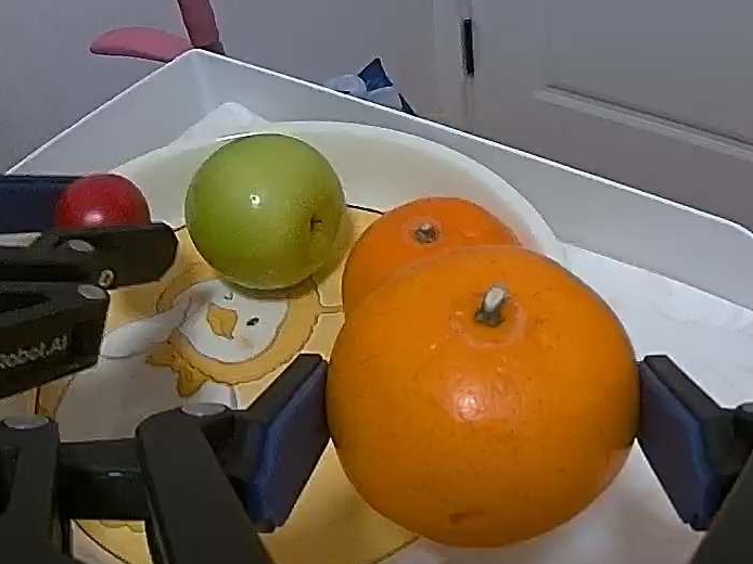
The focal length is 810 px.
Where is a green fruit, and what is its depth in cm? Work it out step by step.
Pixel: (264, 209)
Opposite edges: (186, 212), (344, 212)
Size in the image = 344 - 186 = 158 px
Real size: about 5.4 cm
Depth = focal length * real size / size in the image = 810 * 5.4 / 158 = 27.7 cm
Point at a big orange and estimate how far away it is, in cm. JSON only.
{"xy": [481, 381], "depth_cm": 11.9}
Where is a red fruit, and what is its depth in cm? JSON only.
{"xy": [101, 200], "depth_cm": 22.4}
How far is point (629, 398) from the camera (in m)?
0.128
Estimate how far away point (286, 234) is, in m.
0.256
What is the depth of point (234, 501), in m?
0.076
